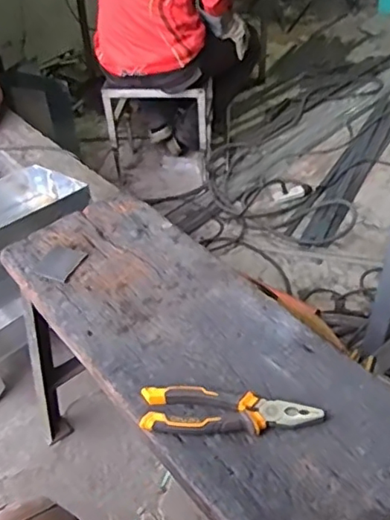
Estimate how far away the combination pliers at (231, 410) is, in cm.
61.9
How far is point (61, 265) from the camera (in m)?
0.836
